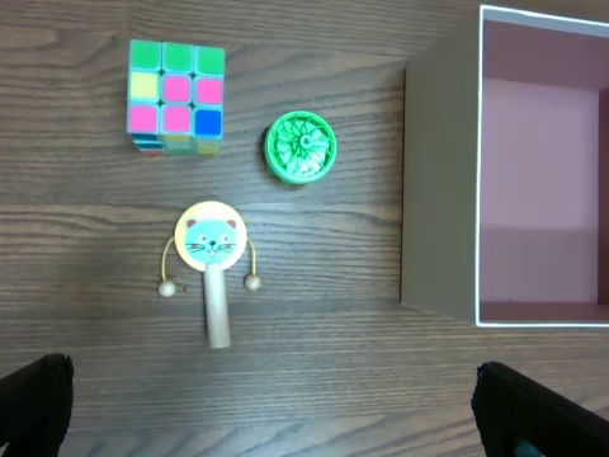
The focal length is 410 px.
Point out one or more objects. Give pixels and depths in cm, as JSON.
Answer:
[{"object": "container", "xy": [440, 191], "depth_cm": 28.3}]

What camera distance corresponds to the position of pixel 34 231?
0.882 ft

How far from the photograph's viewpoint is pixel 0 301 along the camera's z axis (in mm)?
262

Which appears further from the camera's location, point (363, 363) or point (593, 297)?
point (593, 297)

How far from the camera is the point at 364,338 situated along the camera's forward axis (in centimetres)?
32.7

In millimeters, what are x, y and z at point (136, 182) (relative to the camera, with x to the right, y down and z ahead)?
(-121, -33, 287)

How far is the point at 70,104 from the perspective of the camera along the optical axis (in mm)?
277

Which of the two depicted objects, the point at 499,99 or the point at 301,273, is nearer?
the point at 301,273

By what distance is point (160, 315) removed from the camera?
0.946 ft

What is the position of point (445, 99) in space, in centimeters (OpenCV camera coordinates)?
(9.4, -8.7, 28.3)

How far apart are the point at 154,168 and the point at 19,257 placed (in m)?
0.109

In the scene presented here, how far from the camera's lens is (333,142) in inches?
11.82

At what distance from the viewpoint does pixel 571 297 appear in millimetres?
373

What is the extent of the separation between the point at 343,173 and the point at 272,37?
0.118 meters

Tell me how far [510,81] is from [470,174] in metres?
0.164

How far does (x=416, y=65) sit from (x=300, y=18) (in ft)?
0.321

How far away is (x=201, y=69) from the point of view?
0.807ft

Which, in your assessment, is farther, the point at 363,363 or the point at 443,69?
the point at 363,363
